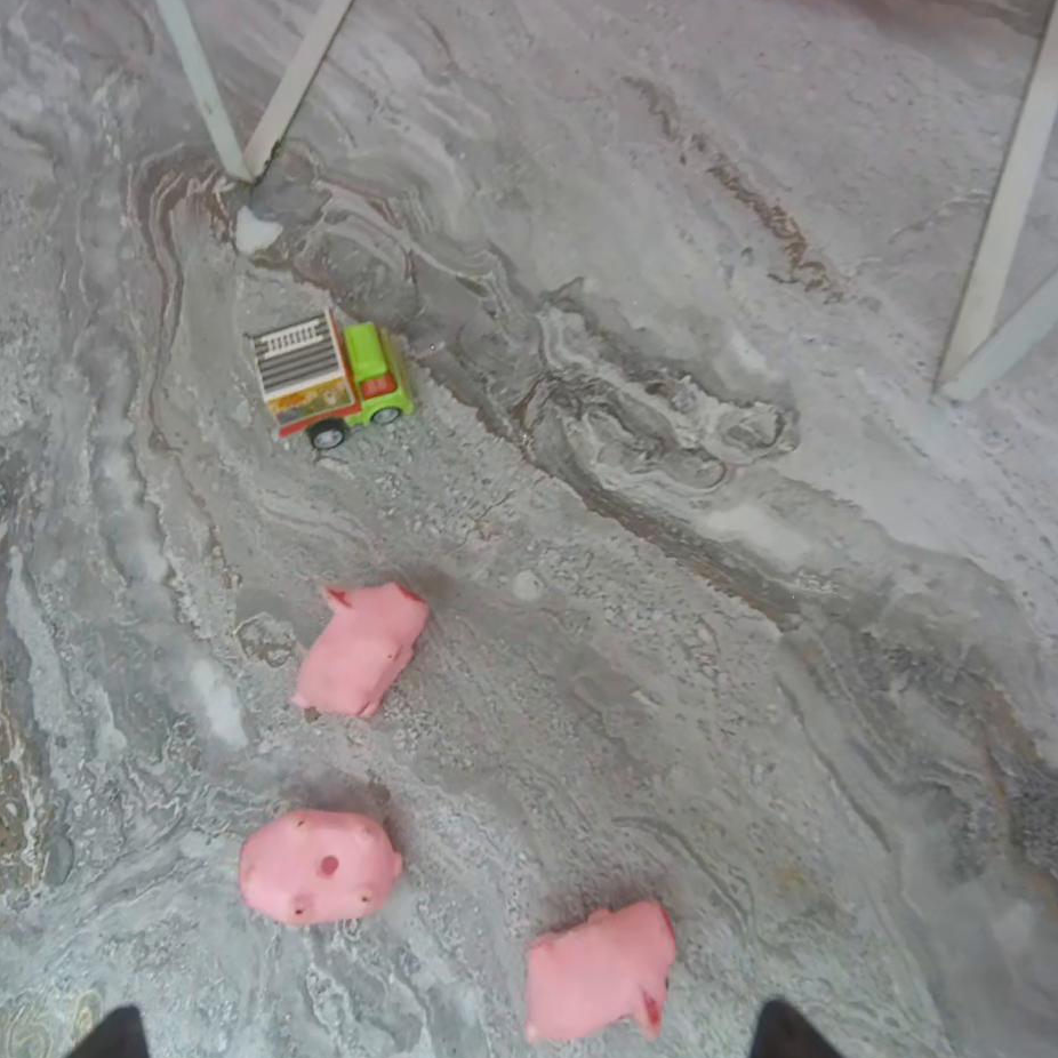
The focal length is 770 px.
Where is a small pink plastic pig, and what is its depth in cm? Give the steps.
Pixel: (601, 966)
Opposite edges: (528, 972), (670, 969)
Size in pixels = sqrt((670 - 528)^2 + (972 - 969)^2) = 142 px
Actual size ≈ 3.9 cm
Depth = focal length * actual size / size in pixels = 770 * 3.9 / 142 = 21.1 cm
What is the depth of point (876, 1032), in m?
0.230
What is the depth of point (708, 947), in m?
0.240
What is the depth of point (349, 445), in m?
0.289
